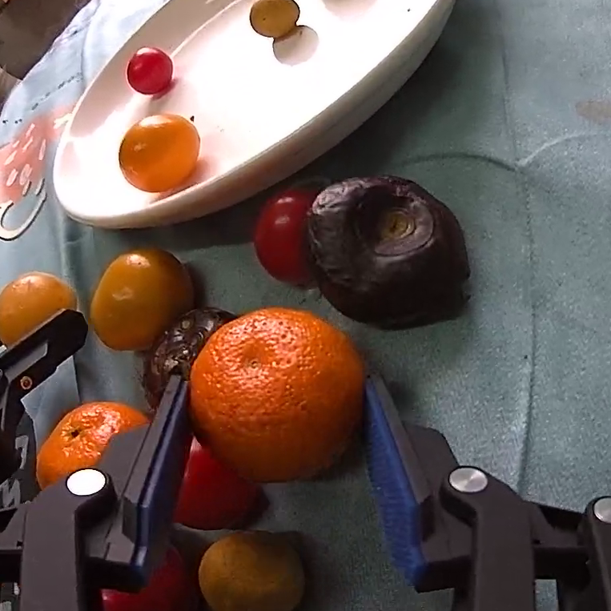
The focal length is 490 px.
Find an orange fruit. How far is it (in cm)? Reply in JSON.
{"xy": [275, 383], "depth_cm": 10.5}
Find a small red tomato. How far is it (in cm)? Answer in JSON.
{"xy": [217, 498], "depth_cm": 12.4}
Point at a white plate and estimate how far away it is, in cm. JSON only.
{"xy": [267, 104], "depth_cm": 22.4}
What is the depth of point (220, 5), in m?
0.314
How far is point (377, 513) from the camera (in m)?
0.111
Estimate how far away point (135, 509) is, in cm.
7.2
